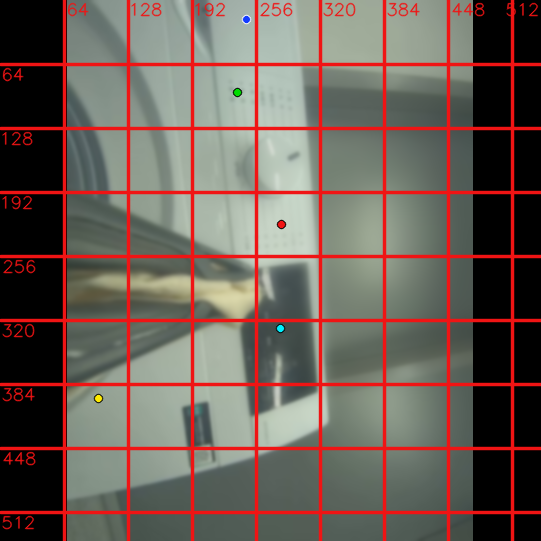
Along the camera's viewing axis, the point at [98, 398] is 236 mm out.
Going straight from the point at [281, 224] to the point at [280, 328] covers 95 mm.
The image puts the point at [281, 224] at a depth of 253 mm.
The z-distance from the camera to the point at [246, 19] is 243 mm.
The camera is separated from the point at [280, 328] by 257 mm.
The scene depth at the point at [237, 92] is 242 mm.
